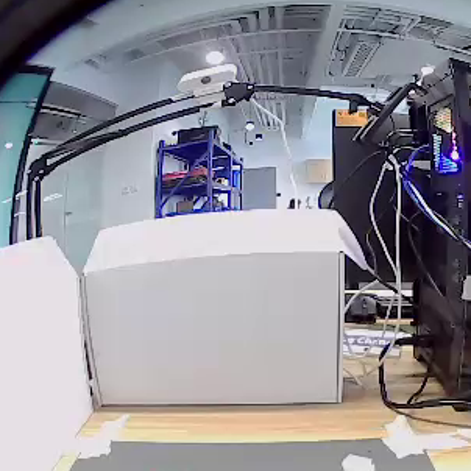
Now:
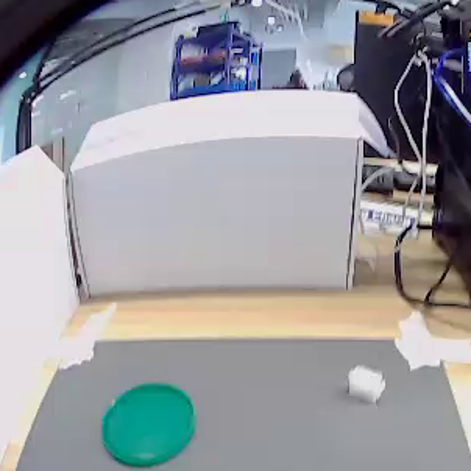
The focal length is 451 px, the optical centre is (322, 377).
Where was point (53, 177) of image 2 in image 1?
[66, 271]
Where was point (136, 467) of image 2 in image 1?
out of view
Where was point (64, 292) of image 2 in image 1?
[80, 391]
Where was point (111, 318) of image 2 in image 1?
[124, 425]
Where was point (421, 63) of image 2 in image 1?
[392, 167]
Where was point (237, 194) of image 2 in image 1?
[236, 313]
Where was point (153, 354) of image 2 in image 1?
[166, 453]
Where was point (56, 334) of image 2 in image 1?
[72, 431]
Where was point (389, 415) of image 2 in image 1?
out of view
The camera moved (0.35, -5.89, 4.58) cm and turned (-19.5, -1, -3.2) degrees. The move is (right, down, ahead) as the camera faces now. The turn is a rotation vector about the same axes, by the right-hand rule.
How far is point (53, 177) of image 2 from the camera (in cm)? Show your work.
Match in image 1: (66, 271)
Lens distortion: too large to triangulate
Depth ≈ 33.4 cm
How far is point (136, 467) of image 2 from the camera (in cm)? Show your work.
Match in image 1: out of view, so can't triangulate
Depth ≈ 30.5 cm
